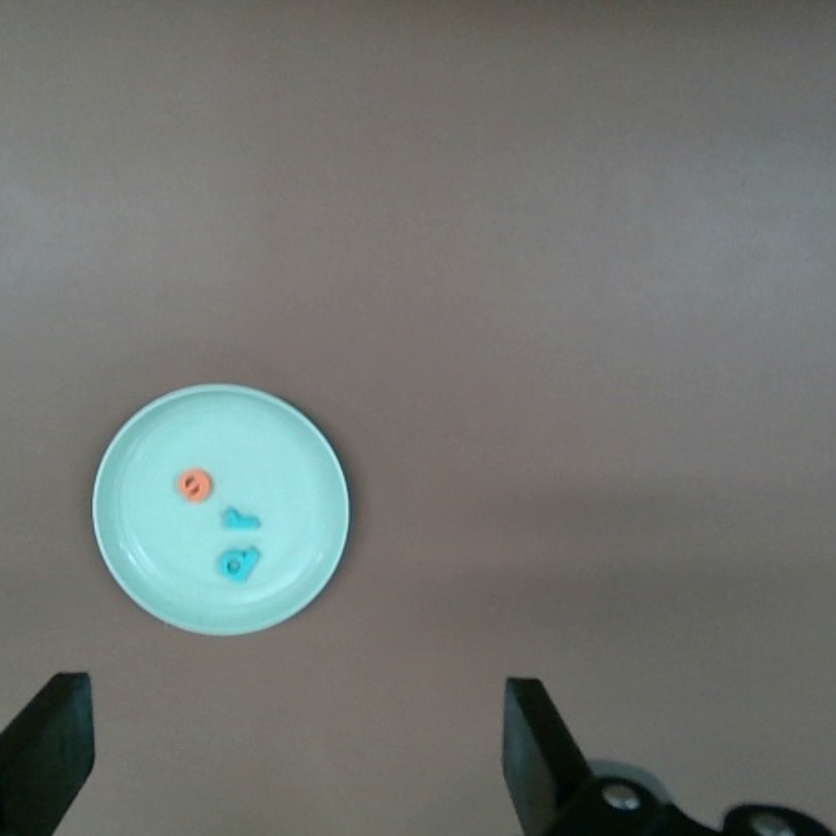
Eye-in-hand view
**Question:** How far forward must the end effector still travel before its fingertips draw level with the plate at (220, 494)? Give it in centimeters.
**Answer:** 40.0 centimeters.

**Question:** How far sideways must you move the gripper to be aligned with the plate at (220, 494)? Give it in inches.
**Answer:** Left by 3.5 inches.

